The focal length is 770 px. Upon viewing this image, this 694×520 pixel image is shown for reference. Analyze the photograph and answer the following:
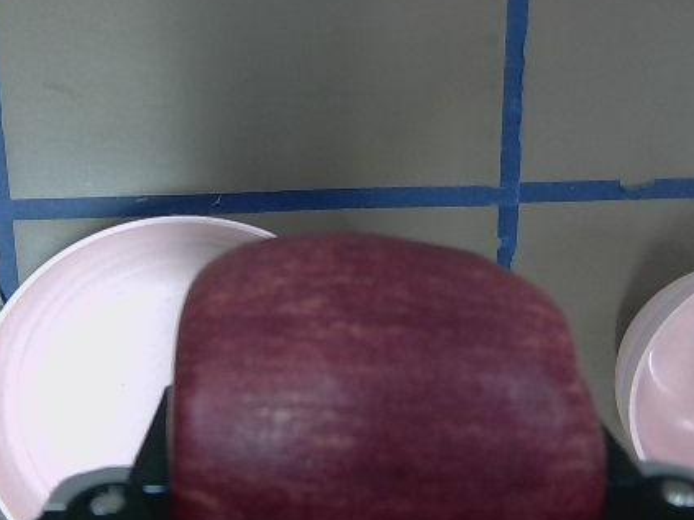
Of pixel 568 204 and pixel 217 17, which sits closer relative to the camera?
pixel 217 17

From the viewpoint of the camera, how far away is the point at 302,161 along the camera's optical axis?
0.36 m

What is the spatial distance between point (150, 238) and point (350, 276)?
0.759 feet

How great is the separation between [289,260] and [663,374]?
32.8 centimetres

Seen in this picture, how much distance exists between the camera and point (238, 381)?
0.12 meters

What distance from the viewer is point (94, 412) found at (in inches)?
14.80

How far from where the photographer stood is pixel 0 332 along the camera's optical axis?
1.116 feet

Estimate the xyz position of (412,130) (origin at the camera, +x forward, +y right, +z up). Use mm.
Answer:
(363, 31, 61)

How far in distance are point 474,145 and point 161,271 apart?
16.0cm

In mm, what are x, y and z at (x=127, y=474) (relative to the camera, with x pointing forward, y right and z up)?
(118, -34, -33)

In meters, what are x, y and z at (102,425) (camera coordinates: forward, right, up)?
(0.378, -0.121, -0.082)

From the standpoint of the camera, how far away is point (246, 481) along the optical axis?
11.4 centimetres

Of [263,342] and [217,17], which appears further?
[217,17]

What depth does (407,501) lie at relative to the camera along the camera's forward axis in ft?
0.37

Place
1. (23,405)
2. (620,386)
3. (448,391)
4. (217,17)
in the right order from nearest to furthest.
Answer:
1. (448,391)
2. (217,17)
3. (23,405)
4. (620,386)

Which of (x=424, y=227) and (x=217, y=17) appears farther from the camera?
(x=424, y=227)

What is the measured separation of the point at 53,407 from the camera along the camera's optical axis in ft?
1.22

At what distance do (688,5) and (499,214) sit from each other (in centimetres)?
12.9

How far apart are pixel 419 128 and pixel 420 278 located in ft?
0.79

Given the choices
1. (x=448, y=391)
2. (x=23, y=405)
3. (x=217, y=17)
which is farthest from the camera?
(x=23, y=405)

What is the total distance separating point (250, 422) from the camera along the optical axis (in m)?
0.12

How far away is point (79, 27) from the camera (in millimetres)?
337

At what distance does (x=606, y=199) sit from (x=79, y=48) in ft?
0.85
